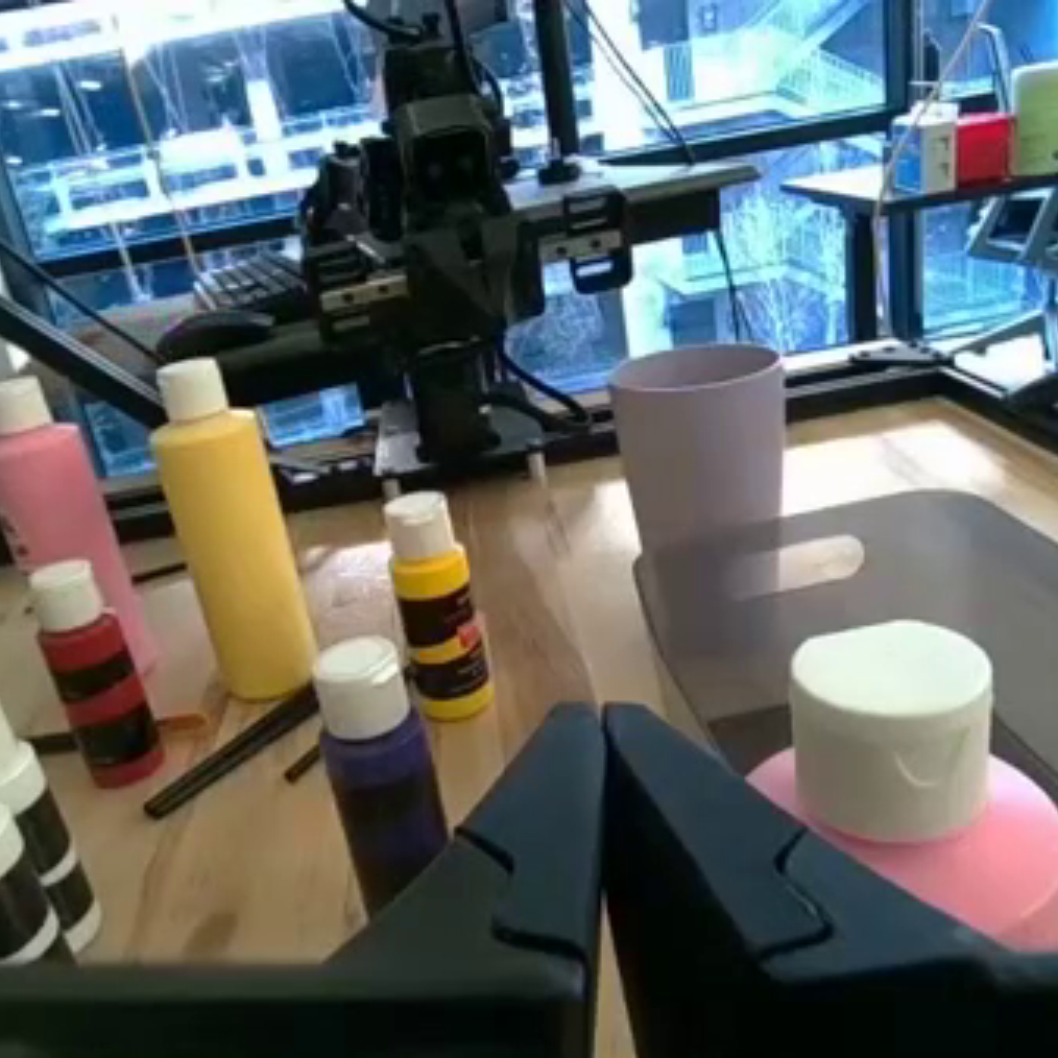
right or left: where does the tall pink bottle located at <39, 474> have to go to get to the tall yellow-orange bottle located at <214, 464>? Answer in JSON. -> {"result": "right"}
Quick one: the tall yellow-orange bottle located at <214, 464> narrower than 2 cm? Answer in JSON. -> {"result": false}
